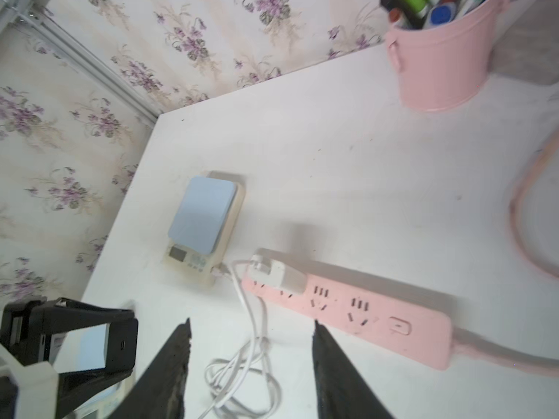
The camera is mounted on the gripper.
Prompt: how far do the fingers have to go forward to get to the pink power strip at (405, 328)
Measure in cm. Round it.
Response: 9 cm

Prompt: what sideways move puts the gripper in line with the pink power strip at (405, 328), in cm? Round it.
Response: 14 cm right

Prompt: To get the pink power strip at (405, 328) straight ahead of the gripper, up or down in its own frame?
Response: down

